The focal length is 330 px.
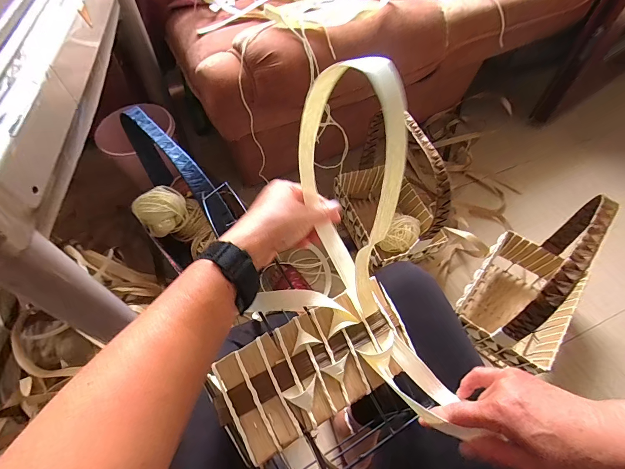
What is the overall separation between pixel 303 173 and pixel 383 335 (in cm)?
19.8

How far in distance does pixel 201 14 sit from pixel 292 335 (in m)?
1.07

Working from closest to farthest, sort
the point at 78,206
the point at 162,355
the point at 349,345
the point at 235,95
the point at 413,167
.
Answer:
the point at 162,355 → the point at 349,345 → the point at 235,95 → the point at 78,206 → the point at 413,167

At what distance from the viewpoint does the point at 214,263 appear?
261 mm

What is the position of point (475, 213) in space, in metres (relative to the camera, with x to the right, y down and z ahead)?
(0.614, -0.078, 1.237)

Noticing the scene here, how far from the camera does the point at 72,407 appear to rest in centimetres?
18.2

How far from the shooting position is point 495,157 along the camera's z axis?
134.0 centimetres

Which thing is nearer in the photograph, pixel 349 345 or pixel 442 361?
pixel 349 345

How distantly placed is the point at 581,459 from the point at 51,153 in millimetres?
615

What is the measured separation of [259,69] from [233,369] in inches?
29.06

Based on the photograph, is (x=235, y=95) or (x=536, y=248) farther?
(x=536, y=248)

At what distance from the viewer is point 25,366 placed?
2.785 ft

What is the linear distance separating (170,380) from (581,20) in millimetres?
1822

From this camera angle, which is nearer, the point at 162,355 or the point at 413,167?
the point at 162,355

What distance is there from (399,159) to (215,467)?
413 millimetres

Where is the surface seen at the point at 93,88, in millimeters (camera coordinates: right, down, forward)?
(-412, -275, 619)

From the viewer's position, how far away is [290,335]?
1.160ft

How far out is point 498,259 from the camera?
108.5 centimetres

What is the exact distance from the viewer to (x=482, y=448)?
288mm

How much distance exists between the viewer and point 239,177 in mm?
1270

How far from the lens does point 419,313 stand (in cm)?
54.1

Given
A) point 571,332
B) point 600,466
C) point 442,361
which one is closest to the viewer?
point 600,466

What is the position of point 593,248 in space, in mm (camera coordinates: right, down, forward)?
(534, 27, 624)
